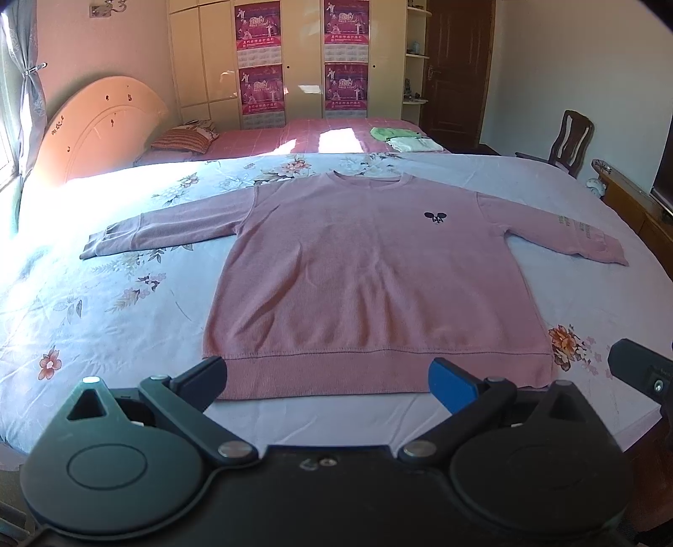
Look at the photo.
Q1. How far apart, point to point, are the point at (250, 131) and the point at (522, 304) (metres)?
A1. 2.295 m

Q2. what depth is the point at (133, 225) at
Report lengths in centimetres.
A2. 58.9 cm

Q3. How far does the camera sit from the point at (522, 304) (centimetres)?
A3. 40.8 cm

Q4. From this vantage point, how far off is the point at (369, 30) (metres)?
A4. 2.027 m

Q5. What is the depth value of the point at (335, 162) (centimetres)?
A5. 79.8 cm

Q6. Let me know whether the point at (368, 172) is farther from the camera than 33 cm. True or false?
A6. true

